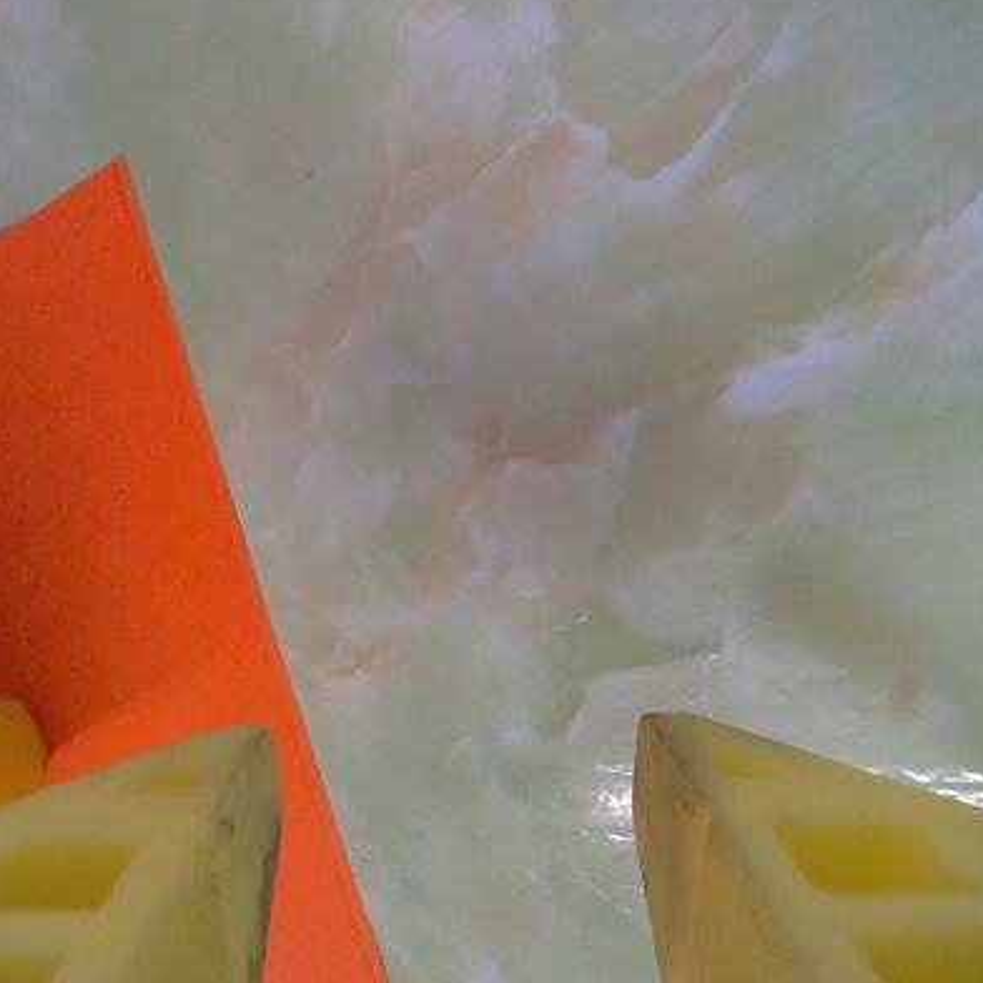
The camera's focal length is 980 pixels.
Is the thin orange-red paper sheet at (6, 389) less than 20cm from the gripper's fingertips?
Yes.
